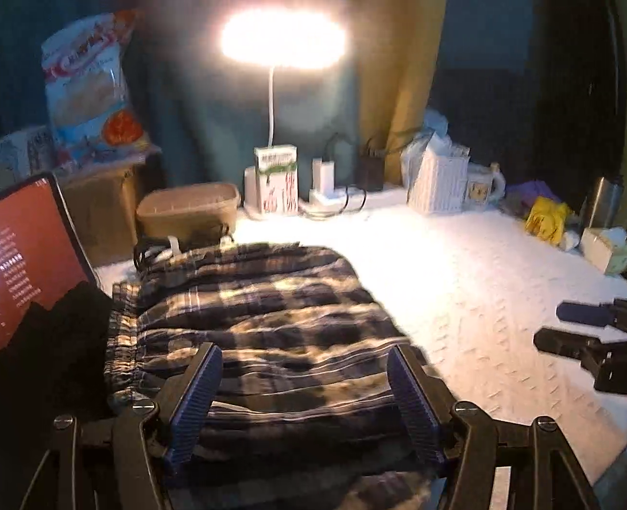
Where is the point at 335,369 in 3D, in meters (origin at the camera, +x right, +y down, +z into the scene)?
(0.015, 0.075, 0.185)

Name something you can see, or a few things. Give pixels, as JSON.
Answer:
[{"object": "steel flask", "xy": [602, 202]}]

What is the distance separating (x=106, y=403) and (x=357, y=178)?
0.523 meters

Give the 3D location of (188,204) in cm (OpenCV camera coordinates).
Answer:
(-18.7, -7.8, 41.5)

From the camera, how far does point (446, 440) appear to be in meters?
0.062

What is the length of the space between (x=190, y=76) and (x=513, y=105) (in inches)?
32.10

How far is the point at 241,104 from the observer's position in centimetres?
43.4

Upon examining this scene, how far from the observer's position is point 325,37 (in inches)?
13.21

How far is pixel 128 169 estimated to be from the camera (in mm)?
340

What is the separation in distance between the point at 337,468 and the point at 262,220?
40.9cm

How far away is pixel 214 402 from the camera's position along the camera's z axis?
145 millimetres

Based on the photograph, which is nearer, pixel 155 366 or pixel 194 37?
pixel 155 366

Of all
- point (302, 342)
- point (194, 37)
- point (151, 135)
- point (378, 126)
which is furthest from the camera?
point (378, 126)

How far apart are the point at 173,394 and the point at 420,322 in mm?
264

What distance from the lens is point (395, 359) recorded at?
10.4 centimetres

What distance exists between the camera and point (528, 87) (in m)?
0.630

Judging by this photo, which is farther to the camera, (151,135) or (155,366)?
(151,135)

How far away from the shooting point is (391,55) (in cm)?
43.2
